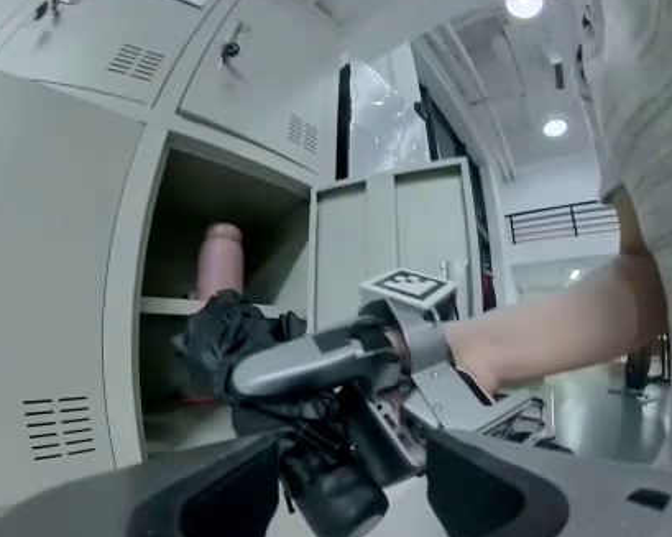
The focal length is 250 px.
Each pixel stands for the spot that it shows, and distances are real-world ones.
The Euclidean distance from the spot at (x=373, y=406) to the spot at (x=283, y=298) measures 41.9 cm.
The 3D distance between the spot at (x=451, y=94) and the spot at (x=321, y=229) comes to 464.7 cm.
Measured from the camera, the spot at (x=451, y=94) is 357.1 cm away.
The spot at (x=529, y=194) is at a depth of 472.8 cm.
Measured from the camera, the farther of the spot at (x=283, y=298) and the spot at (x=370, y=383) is the spot at (x=283, y=298).
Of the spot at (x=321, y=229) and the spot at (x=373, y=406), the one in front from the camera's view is the spot at (x=373, y=406).
